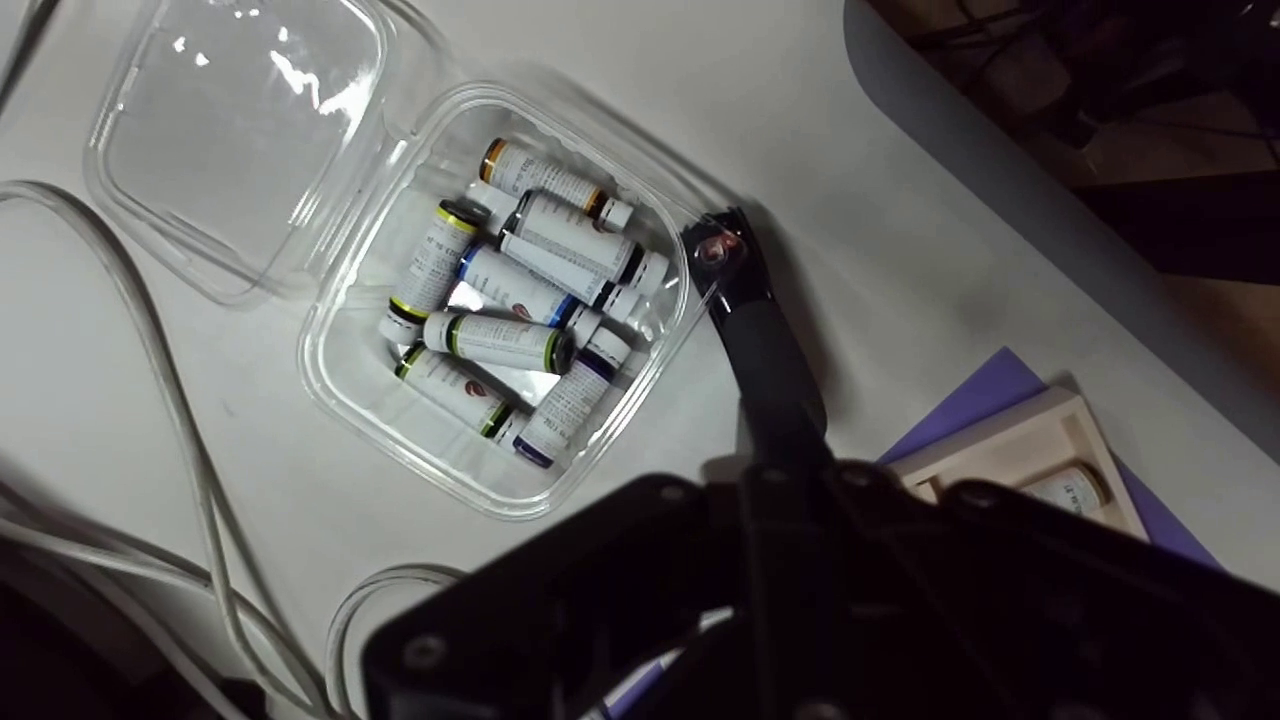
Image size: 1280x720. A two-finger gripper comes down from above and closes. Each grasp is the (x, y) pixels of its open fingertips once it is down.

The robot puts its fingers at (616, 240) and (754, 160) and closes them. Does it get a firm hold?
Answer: No

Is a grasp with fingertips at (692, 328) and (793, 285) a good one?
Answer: Yes

